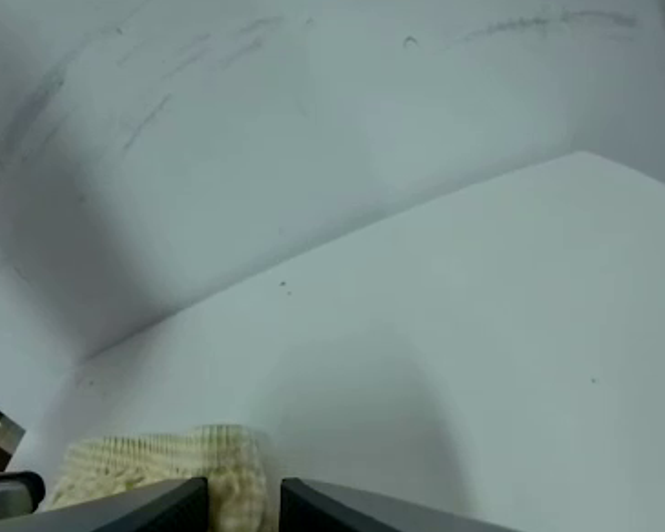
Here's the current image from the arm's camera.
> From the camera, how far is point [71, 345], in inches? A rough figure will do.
About 11 inches
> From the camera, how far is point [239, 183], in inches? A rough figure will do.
About 10 inches
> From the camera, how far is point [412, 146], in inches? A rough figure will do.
About 10 inches
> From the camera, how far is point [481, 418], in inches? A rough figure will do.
About 4 inches
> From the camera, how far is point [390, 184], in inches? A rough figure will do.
About 11 inches
